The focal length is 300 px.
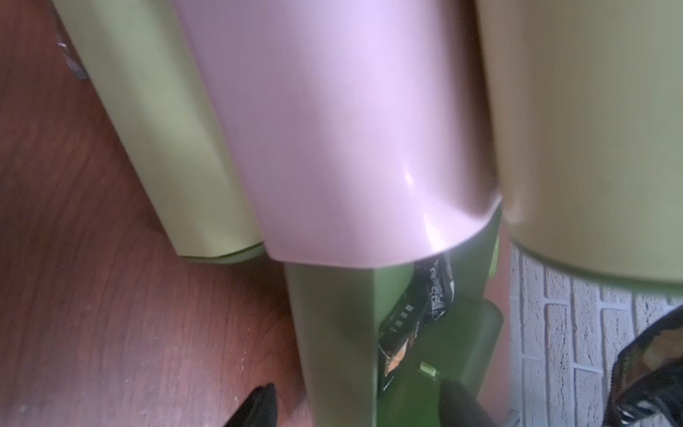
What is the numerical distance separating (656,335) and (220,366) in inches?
10.18

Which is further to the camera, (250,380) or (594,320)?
(594,320)

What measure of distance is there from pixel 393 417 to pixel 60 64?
25.0 centimetres

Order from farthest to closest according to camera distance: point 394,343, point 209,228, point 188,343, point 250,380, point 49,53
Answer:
point 394,343 → point 250,380 → point 188,343 → point 49,53 → point 209,228

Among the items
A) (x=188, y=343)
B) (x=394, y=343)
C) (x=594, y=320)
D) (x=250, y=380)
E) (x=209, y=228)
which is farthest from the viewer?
(x=594, y=320)

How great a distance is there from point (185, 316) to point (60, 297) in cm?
4.8

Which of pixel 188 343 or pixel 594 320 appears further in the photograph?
pixel 594 320

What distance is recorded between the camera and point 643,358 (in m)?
0.166

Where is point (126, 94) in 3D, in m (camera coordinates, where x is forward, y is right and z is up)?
(0.100, -0.067, 0.035)

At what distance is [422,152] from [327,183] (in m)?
0.020

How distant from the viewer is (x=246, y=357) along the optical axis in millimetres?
179

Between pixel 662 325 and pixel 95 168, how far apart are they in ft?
1.030

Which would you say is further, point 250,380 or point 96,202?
point 250,380

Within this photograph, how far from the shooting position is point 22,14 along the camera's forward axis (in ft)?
0.419

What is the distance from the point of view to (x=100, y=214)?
0.138 meters

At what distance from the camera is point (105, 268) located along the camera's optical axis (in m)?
0.138

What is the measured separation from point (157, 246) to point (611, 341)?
0.722 m

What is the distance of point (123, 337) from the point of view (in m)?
0.140

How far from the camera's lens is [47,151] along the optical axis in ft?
0.423

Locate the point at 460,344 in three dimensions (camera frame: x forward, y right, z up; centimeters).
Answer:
(23.1, 9.6, -9.8)

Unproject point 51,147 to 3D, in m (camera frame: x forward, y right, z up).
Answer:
(0.130, -0.116, 0.025)

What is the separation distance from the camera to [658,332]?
16.7cm

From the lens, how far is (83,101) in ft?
0.452
